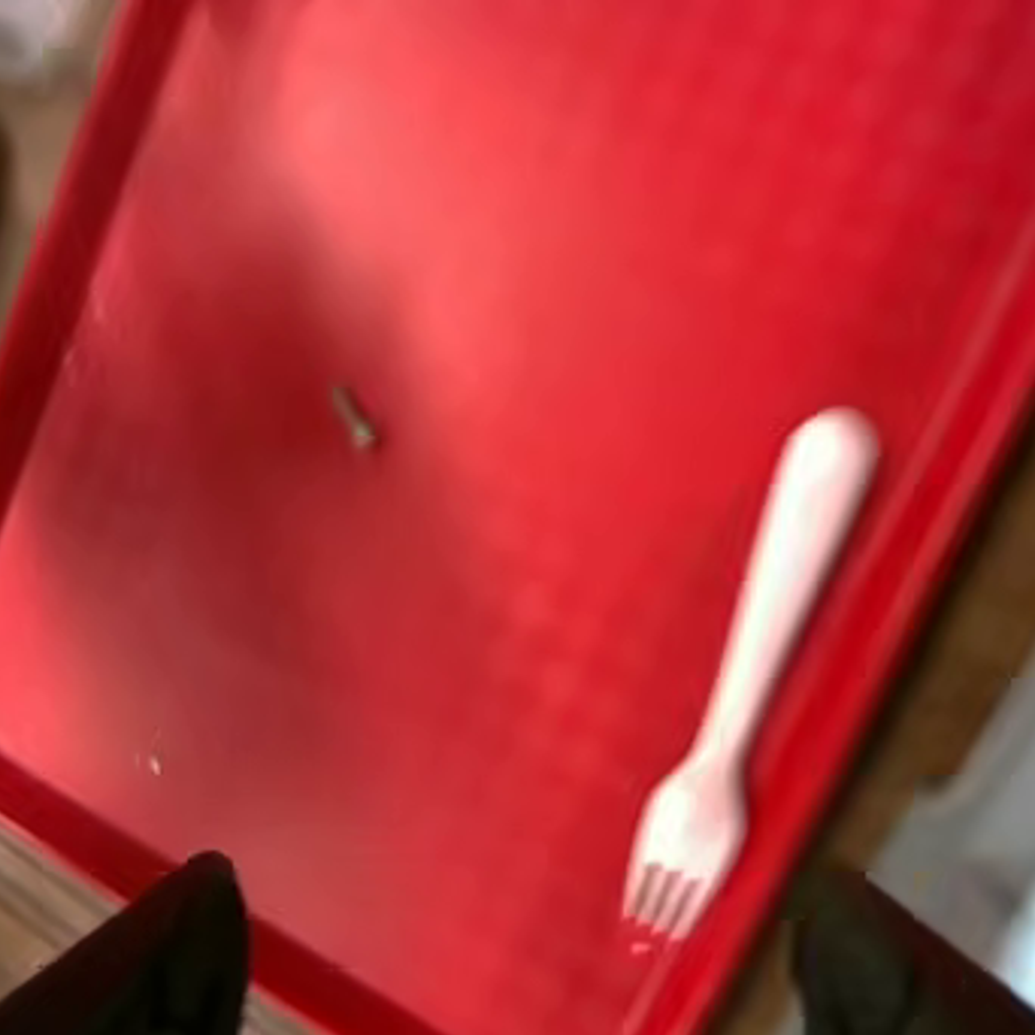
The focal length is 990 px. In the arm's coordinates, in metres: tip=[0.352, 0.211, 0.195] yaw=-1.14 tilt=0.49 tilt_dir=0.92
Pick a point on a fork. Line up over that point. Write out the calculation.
Fork: at (755, 682)
Where the gripper would land: (681, 661)
Gap right in the picture ≈ 0.020 m
Gap up in the picture ≈ -0.004 m
Picture right, in the arm's axes = (cos(yaw), sin(yaw)) = (cos(-1.14), sin(-1.14)) = (0.418, -0.909)
Picture up, in the arm's axes = (-sin(yaw), cos(yaw)) = (0.909, 0.418)
Move = gap right · picture right + gap up · picture up = 0.020 · (0.418, -0.909) + (-0.004) · (0.909, 0.418) = (0.005, -0.020) m
Target = tip + move = (0.352, 0.211) + (0.005, -0.020) = (0.357, 0.191) m
Length of the move = √(0.005² + (-0.020)²) = 0.021 m
Lined up already (within 0.02 m)? 0.021 ≥ 0.02, so no
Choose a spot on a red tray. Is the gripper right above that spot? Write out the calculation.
Red tray: at (319, 727)
Where the gripper would land: (681, 661)
Gap right in the picture ≈ -0.117 m
Gap up in the picture ≈ -0.027 m
Picture right, in the arm's axes = (cos(yaw), sin(yaw)) = (cos(-1.14), sin(-1.14)) = (0.418, -0.909)
Picture up, in the arm's axes = (-sin(yaw), cos(yaw)) = (0.909, 0.418)
Move = gap right · picture right + gap up · picture up = -0.117 · (0.418, -0.909) + (-0.027) · (0.909, 0.418) = (-0.073, 0.095) m
Target = tip + move = (0.352, 0.211) + (-0.073, 0.095) = (0.279, 0.306) m
Length of the move = √((-0.073)² + 0.095²) = 0.120 m
Lined up (within 0.02 m)? 0.120 ≥ 0.02, so no
